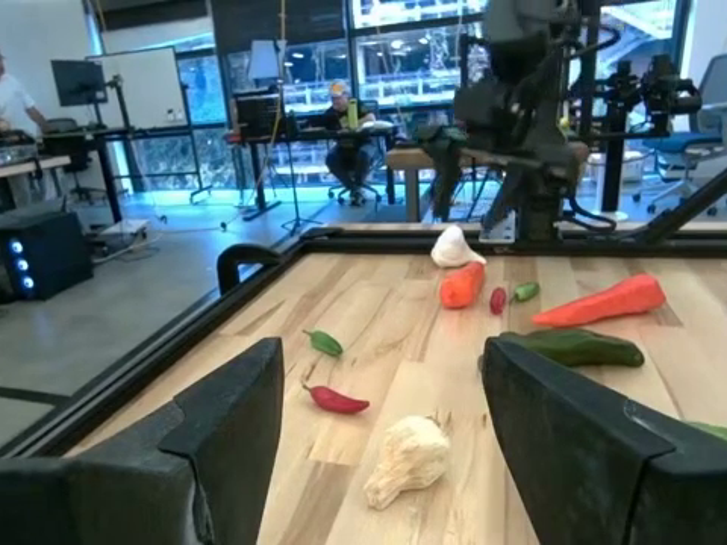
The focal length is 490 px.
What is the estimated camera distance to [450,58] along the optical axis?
4.038 metres

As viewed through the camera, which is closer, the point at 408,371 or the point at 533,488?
the point at 533,488

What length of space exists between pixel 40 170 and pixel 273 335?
3.354 m

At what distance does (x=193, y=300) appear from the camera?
2.886m

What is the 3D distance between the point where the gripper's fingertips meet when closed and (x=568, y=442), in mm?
44

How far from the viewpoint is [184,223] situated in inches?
182.22

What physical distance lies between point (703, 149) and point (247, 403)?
400.3 centimetres

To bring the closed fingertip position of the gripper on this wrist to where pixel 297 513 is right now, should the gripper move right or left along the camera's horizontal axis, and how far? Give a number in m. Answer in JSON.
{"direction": "left", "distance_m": 0.046}

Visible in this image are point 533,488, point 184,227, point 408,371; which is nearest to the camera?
point 533,488

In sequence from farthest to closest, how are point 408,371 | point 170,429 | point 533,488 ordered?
1. point 408,371
2. point 533,488
3. point 170,429

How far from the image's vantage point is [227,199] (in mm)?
5206

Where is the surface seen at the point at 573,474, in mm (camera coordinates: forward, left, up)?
(73, -31, -30)

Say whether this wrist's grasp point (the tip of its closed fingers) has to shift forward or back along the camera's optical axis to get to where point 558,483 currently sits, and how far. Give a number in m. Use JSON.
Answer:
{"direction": "back", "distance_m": 0.032}

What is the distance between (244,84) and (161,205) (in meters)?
1.602

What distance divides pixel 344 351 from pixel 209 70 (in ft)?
16.866

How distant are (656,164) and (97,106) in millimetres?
4274

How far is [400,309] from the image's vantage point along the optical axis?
57.9 cm

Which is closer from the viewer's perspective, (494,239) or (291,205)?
(494,239)

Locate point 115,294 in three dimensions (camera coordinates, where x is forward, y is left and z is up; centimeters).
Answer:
(305.0, 158.6, -14.1)

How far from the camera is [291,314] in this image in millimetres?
591

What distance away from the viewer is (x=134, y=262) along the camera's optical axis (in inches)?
143.29

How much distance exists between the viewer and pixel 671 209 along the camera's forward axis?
2.213 ft

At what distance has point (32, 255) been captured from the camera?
2.938 meters

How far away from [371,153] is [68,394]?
296.4cm

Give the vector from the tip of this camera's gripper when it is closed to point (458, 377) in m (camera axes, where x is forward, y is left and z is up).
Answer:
(0.329, -0.079, -0.073)

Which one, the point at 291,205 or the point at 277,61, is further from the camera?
the point at 291,205

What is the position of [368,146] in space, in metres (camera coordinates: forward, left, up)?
(4.155, -0.038, 1.064)
